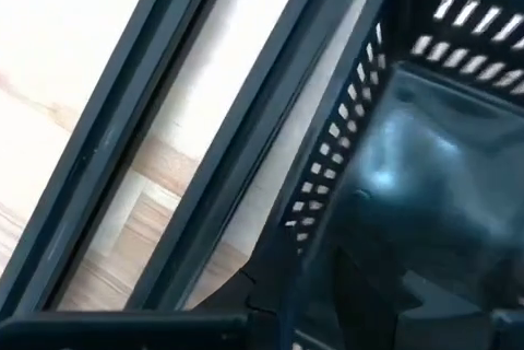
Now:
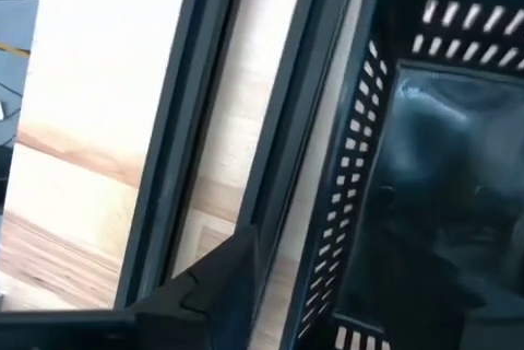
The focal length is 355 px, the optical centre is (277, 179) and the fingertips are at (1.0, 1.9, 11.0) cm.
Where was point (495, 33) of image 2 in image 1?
[504, 46]
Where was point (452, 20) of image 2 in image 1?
[466, 21]
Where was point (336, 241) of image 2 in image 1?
[297, 239]
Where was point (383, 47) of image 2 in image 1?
[389, 37]
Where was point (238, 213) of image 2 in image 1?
[187, 187]
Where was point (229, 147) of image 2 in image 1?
[192, 108]
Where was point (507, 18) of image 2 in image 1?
[523, 29]
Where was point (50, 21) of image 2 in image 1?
out of view
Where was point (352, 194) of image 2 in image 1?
[322, 191]
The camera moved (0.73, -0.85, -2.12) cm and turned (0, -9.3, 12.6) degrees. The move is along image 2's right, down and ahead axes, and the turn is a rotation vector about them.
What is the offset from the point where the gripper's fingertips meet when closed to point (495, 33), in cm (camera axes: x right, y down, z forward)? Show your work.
In image 1: (504, 46)
Lens distortion: small
Corrected for the turn = (504, 46) rotated by (0, 9.3, -12.6) degrees = (554, -29)
Shift in y = -29 - 33 = -62 px
Pixels from centre = -29 - 179 = -208 px
Depth = (focal length * move down - pixels from centre * move ahead) / shift = (355 * (-0.85) - (-208) * (-2.12)) / (-62) = (-301.75 - 440.96) / (-62) = -742.71 / (-62) = 12.0 cm
Right of the camera = (x - centre x) * depth / focal length = (495 - 277) * 12.0 / 355 = 7.4 cm
Down from the camera = (y - centre y) * depth / focal length = (33 - 179) * 12.0 / 355 = -4.9 cm
From the fingertips = (right, down, depth) - fingertips = (7.4, -4.9, 12.0) - (1.0, 1.9, 11.0) = (6.4, -6.8, 1.0) cm
Between the fingers? no
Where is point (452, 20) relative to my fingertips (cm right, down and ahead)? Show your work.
In image 1: (466, 21)
Lens distortion: small
Corrected for the turn = (466, 21) rotated by (0, 9.3, -12.6) degrees = (502, -43)
Shift in y = -43 - 20 = -63 px
Pixels from centre = -43 - 179 = -222 px
Depth = (focal length * move down - pixels from centre * move ahead) / shift = (355 * (-0.85) - (-222) * (-2.12)) / (-63) = (-301.75 - 470.64) / (-63) = -772.39 / (-63) = 12.3 cm
Right of the camera = (x - centre x) * depth / focal length = (452 - 277) * 12.3 / 355 = 6.1 cm
Down from the camera = (y - centre y) * depth / focal length = (20 - 179) * 12.3 / 355 = -5.5 cm
From the fingertips = (right, down, depth) - fingertips = (6.1, -5.5, 12.3) - (1.0, 1.9, 11.0) = (5.1, -7.4, 1.3) cm
Between the fingers? no
